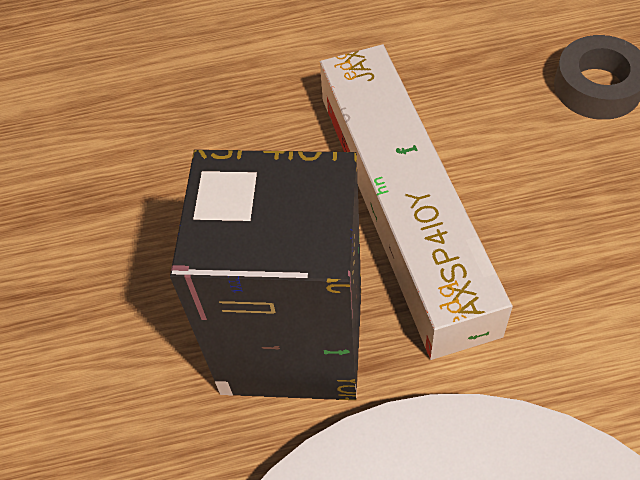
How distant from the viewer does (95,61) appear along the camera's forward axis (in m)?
0.577

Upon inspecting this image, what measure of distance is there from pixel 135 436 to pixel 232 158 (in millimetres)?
165

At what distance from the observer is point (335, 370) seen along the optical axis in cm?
39.9

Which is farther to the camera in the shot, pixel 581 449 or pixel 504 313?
pixel 504 313

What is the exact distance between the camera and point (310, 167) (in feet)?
1.162

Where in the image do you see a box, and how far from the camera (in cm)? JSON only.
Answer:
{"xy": [273, 271], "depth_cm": 32.7}

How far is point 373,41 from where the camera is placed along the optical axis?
0.571 meters

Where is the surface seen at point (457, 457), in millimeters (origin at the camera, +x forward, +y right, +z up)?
(400, 67, -106)

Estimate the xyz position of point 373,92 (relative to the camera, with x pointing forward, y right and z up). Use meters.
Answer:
(0.496, 0.032, 0.089)

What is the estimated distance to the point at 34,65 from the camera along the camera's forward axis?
0.578 meters

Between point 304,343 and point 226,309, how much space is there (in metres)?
0.044

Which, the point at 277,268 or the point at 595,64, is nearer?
the point at 277,268

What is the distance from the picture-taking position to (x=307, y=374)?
0.405m

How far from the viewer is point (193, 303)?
34.8 cm

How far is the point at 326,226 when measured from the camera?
33.7 cm

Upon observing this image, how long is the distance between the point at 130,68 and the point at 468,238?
27.7 cm

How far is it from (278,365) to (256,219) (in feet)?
0.296

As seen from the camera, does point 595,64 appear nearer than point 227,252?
No
